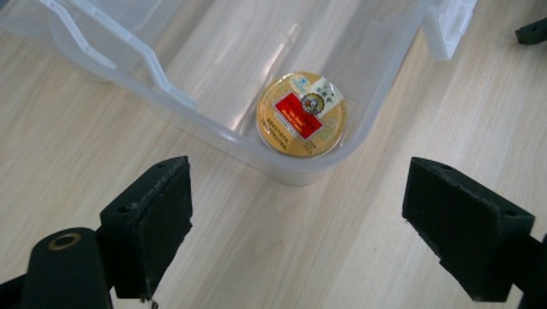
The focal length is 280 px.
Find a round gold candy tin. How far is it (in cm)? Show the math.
Location: (301, 107)
Opposite edges: (257, 114), (345, 114)
Span in pixels = 345 - 257 = 88 px
True span ≈ 6.8 cm
Depth = focal length * true span / span in pixels = 280 * 6.8 / 88 = 21.6 cm
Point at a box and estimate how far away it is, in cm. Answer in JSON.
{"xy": [196, 53], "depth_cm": 26.5}
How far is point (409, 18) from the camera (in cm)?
26.4
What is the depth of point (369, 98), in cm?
24.4
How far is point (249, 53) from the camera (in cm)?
26.2
